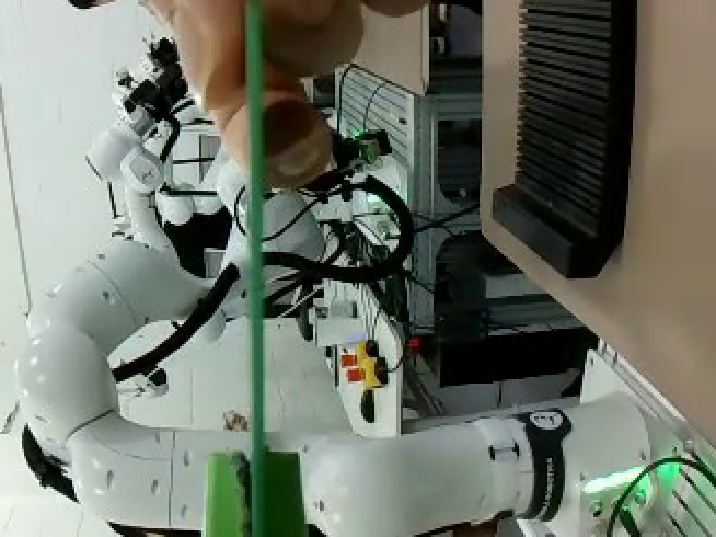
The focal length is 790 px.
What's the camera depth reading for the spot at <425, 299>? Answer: Approximately 6.4ft.
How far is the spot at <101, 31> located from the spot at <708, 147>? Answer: Approximately 15.2ft.
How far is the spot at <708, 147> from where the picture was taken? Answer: Approximately 1.7ft.
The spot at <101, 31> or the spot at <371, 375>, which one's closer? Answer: The spot at <371, 375>.
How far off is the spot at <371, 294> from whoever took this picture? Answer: Approximately 7.2ft.
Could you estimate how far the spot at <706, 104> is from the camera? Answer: Approximately 1.6ft.
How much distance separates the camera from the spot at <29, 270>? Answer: Approximately 16.3ft.
